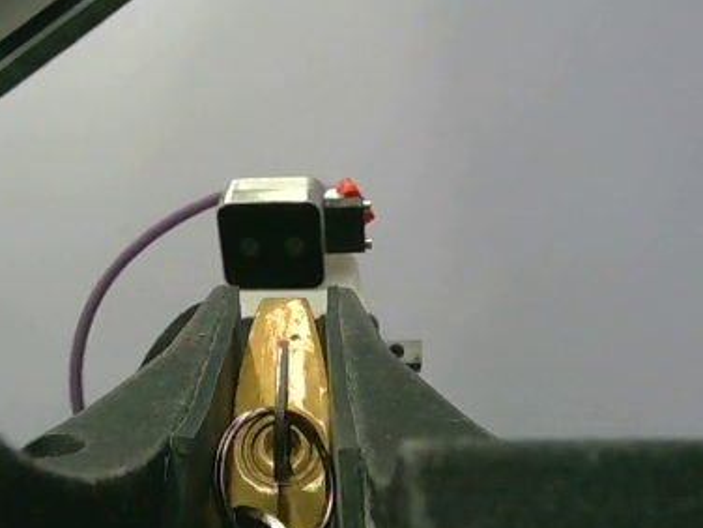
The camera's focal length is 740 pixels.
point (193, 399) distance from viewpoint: 91 millimeters.
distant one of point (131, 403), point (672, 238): Point (672, 238).
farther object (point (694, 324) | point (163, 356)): Point (694, 324).
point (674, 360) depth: 648 millimeters.
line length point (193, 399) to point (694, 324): 643 millimeters.
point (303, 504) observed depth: 104 millimeters.
